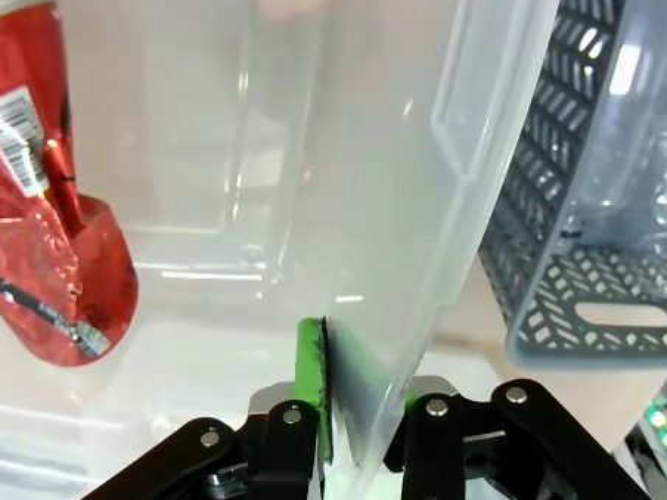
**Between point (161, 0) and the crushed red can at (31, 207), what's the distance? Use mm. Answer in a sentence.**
The real-world distance between point (161, 0) and the crushed red can at (31, 207) is approximately 103 millimetres.

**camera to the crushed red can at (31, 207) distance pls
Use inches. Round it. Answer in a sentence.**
From where the picture was taken, the crushed red can at (31, 207) is about 5 inches away.

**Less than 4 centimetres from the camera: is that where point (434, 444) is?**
No.

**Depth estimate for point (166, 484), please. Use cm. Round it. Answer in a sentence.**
Point (166, 484) lies at roughly 9 centimetres from the camera.

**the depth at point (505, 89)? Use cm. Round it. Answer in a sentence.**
The range from the camera to point (505, 89) is 9 centimetres.

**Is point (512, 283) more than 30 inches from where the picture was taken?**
No.

